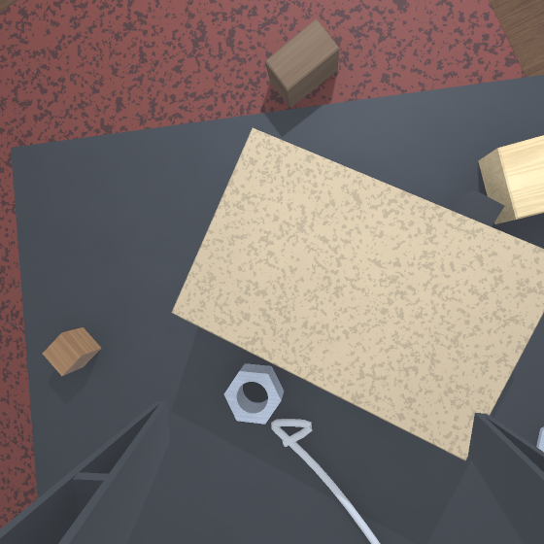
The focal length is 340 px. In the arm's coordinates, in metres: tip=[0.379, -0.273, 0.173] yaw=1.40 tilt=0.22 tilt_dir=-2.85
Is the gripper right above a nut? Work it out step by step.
Nut: pixel (250, 407)
Where the gripper would land: (318, 342)
Offset right in the image ≈ -0.051 m
Offset up in the image ≈ -0.067 m
Image right, in the arm's axes = (cos(yaw), sin(yaw)) = (cos(1.40), sin(1.40)) = (0.170, 0.985)
Image up, in the arm's axes = (-sin(yaw), cos(yaw)) = (-0.985, 0.170)
Move = offset right × image right + offset up × image up = -0.051 × (0.170, 0.985) + (-0.067) × (-0.985, 0.170) = (0.057, -0.062) m
Goal = tip + move = (0.379, -0.273) + (0.057, -0.062) = (0.436, -0.335) m
Length of the move = √(0.057² + (-0.062)²) = 0.084 m
Lined up (within 0.02 m)? 0.084 ≥ 0.02, so no
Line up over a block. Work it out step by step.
Block: pixel (479, 208)
Where the gripper would land: (318, 342)
Offset right in the image ≈ 0.107 m
Offset up in the image ≈ 0.088 m
Image right, in the arm's axes = (cos(yaw), sin(yaw)) = (cos(1.40), sin(1.40)) = (0.170, 0.985)
Image up, in the arm's axes = (-sin(yaw), cos(yaw)) = (-0.985, 0.170)
Move = offset right × image right + offset up × image up = 0.107 × (0.170, 0.985) + 0.088 × (-0.985, 0.170) = (-0.068, 0.120) m
Goal = tip + move = (0.379, -0.273) + (-0.068, 0.120) = (0.311, -0.153) m
Length of the move = √((-0.068)² + 0.120²) = 0.138 m
Lined up already (within 0.02 m)? 0.138 ≥ 0.02, so no
